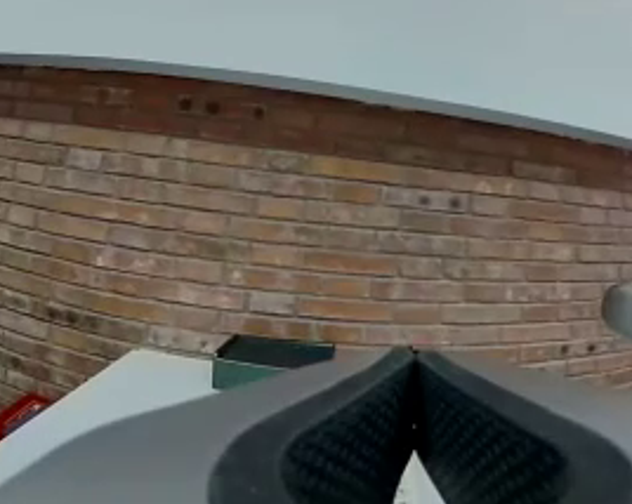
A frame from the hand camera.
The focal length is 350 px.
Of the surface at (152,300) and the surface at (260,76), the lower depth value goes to the surface at (260,76).
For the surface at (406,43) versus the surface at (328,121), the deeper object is the surface at (328,121).
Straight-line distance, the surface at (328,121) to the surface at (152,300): 64.0 centimeters.
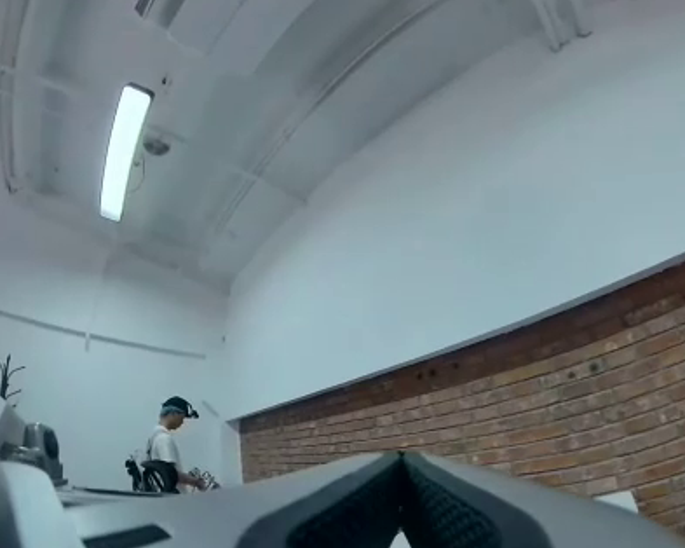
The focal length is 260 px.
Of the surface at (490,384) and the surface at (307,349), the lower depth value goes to the surface at (490,384).
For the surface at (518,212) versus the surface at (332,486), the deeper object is the surface at (518,212).
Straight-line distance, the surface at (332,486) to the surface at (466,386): 110.7 centimeters.
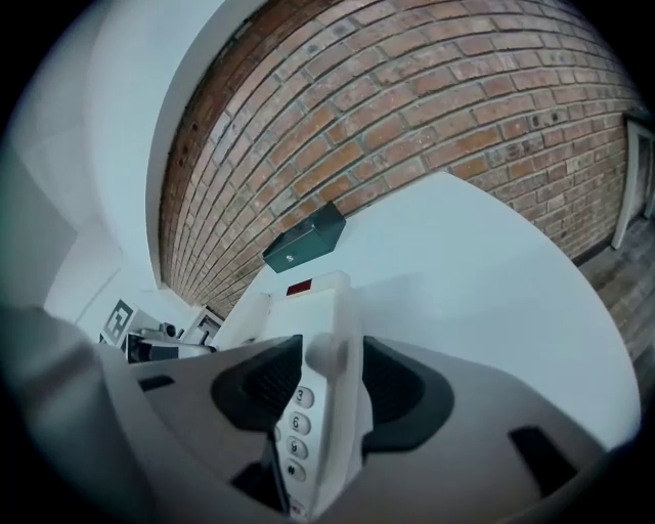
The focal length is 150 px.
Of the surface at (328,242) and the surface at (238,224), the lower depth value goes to the surface at (328,242).
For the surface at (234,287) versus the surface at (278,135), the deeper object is the surface at (234,287).
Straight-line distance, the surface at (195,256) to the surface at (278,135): 98.7 centimeters.
